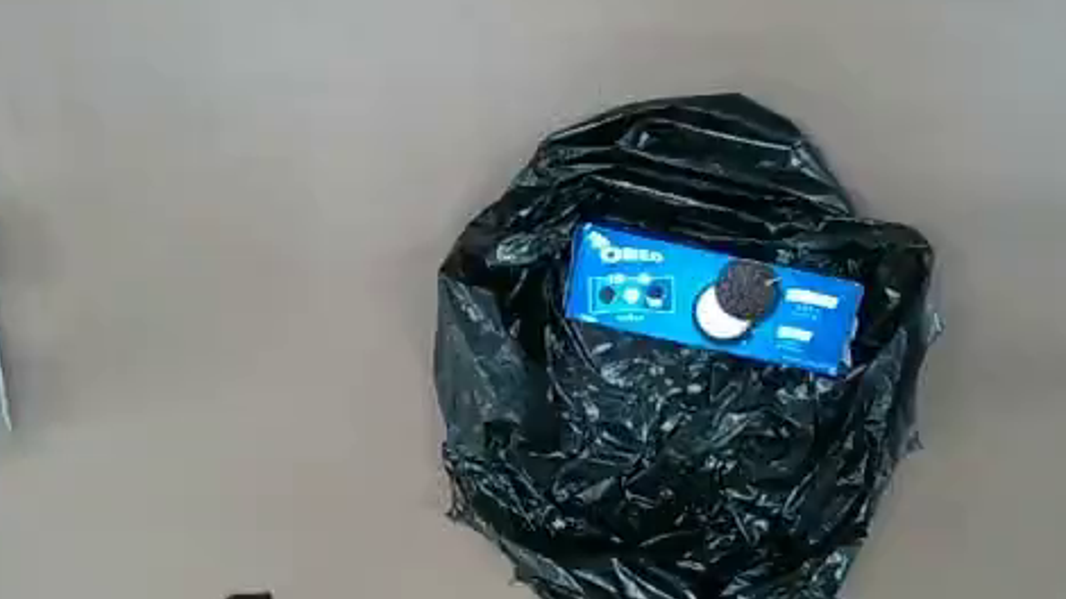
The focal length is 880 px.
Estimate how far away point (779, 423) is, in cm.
61.4
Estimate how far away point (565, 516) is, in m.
0.642
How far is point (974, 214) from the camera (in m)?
0.581
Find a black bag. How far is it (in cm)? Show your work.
Pixel: (677, 493)
Opposite edges: (492, 205), (865, 537)
Apparent size = sqrt((865 - 492)^2 + (537 - 205)^2) = 499 px
Physical size: about 33.0 cm
Distance from the camera = focal length * physical size / apparent size = 880 * 33.0 / 499 = 58.2 cm
